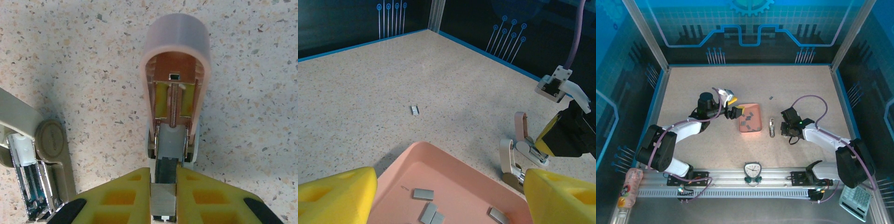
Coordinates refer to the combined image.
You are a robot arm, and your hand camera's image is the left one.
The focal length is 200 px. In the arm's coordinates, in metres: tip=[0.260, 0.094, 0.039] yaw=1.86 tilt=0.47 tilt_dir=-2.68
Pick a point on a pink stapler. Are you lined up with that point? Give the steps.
Pink stapler: at (174, 48)
Going straight down, the gripper lands at: (164, 176)
Gap right in the image ≈ 0.006 m
Gap up in the image ≈ 0.049 m
Image right, in the arm's axes = (cos(yaw), sin(yaw)) = (cos(1.86), sin(1.86)) = (-0.285, 0.958)
Image up, in the arm's axes = (-sin(yaw), cos(yaw)) = (-0.958, -0.285)
Move = gap right * image right + gap up * image up = 0.006 * (-0.285, 0.958) + 0.049 * (-0.958, -0.285) = (-0.049, -0.008) m
New position = tip + move = (0.260, 0.094) + (-0.049, -0.008) = (0.211, 0.086) m
Length of the move = sqrt((-0.049)^2 + (-0.008)^2) = 0.050 m
Lined up (within 0.02 m)? 0.050 >= 0.02, so no
